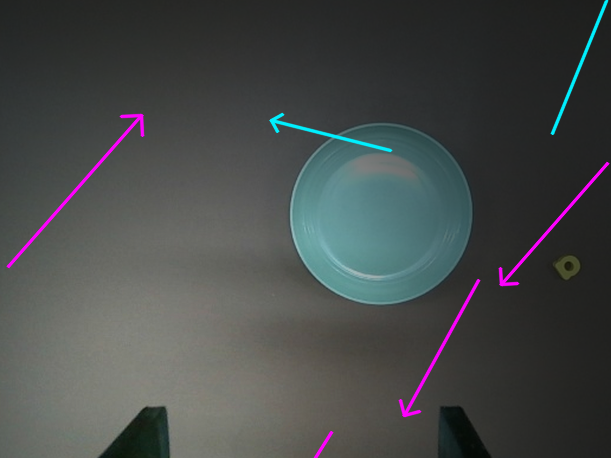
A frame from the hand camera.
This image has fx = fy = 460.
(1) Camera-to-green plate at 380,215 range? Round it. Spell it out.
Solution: fifty-one centimetres
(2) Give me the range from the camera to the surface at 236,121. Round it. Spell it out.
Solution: fifty-two centimetres
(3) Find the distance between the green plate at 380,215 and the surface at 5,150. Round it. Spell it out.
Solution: forty-four centimetres
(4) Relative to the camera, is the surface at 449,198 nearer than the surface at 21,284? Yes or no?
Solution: yes
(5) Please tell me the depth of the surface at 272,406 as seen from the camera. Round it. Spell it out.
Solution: fifty-six centimetres
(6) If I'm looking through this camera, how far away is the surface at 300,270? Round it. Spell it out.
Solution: fifty-three centimetres
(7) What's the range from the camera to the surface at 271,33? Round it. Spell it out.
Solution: fifty-one centimetres
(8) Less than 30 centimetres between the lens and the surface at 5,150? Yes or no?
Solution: no
